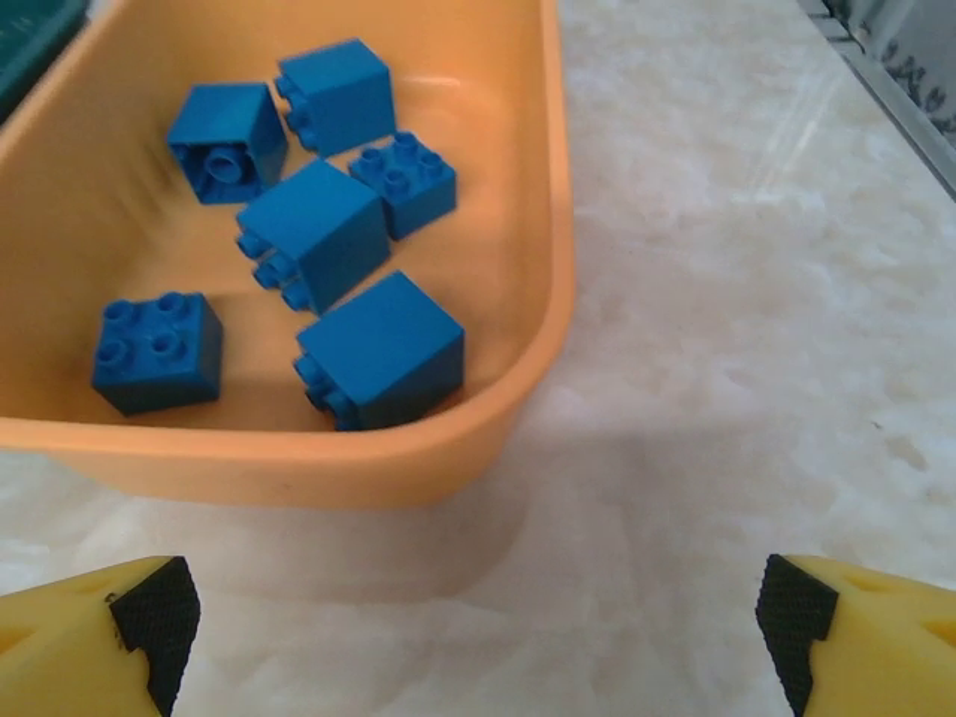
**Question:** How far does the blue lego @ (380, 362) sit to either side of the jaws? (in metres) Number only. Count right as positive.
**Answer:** -0.028

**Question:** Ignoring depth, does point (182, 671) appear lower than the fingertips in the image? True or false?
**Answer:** True.

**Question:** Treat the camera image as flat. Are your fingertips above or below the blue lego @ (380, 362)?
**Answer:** Below.

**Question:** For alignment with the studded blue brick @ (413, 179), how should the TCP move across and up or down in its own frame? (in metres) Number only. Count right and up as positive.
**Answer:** -0.025, 0.038

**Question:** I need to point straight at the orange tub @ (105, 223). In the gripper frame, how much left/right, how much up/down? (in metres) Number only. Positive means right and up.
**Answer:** -0.132, 0.028

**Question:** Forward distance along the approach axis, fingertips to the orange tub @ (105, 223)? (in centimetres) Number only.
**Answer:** 14.0

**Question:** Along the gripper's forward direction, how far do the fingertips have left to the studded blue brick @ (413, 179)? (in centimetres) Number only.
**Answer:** 16.8

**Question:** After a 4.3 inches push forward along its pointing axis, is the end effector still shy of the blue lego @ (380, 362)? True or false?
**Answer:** False.

